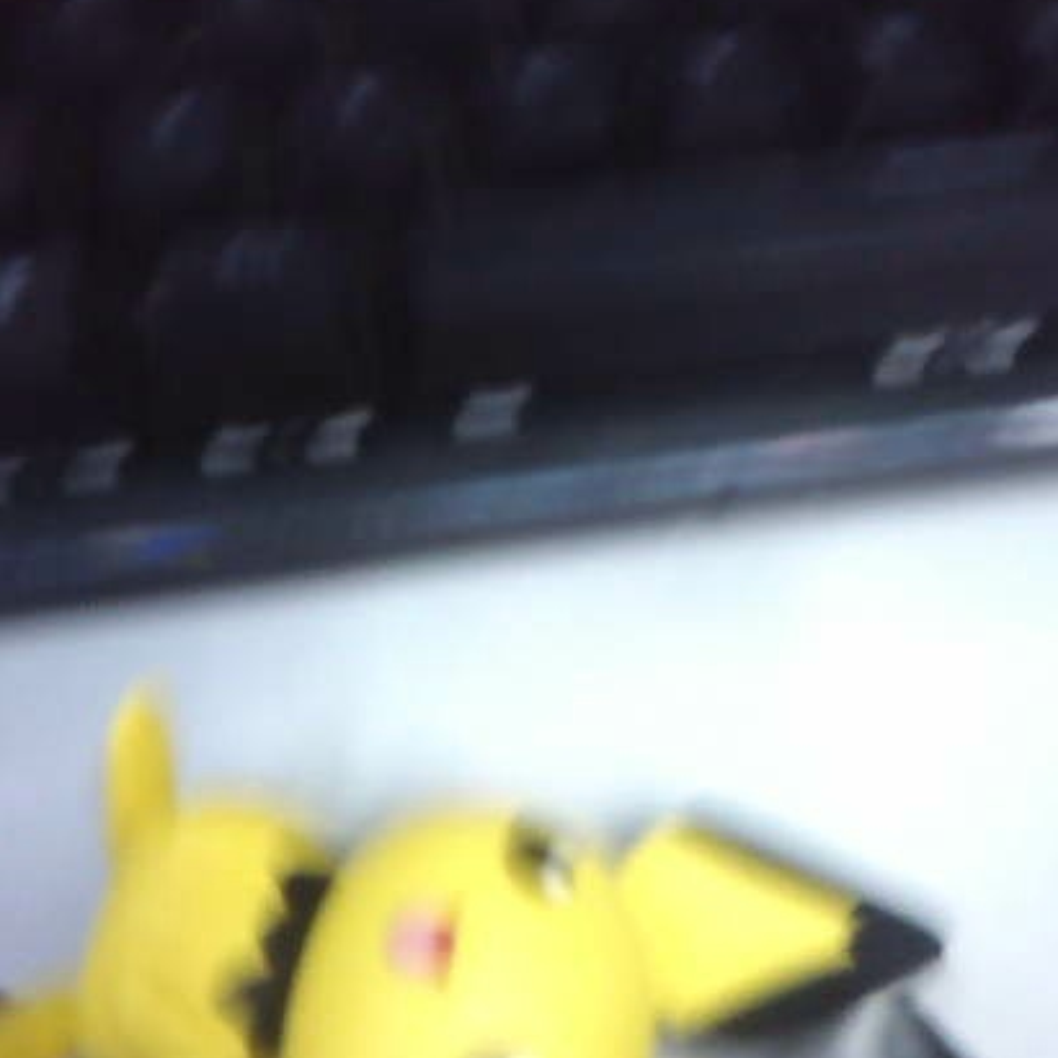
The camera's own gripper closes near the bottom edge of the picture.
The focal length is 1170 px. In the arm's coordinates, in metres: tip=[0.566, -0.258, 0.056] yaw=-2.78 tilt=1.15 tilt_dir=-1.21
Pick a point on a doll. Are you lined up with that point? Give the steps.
Doll: pixel (406, 968)
Spot straight below the gripper: (438, 1011)
Offset right in the picture ≈ -0.001 m
Offset up in the picture ≈ -0.001 m
Picture right, in the arm's axes = (cos(yaw), sin(yaw)) = (cos(-2.78), sin(-2.78)) = (-0.935, -0.354)
Picture up, in the arm's axes = (-sin(yaw), cos(yaw)) = (0.354, -0.935)
Move = offset right * picture right + offset up * picture up = -0.001 * (-0.935, -0.354) + (-0.001) * (0.354, -0.935) = (0.001, 0.001) m
Goal = tip + move = (0.566, -0.258) + (0.001, 0.001) = (0.567, -0.257) m
Distance to move = sqrt(0.001^2 + 0.001^2) = 0.001 m
Lined up (within 0.02 m)? 0.001 < 0.02, so yes
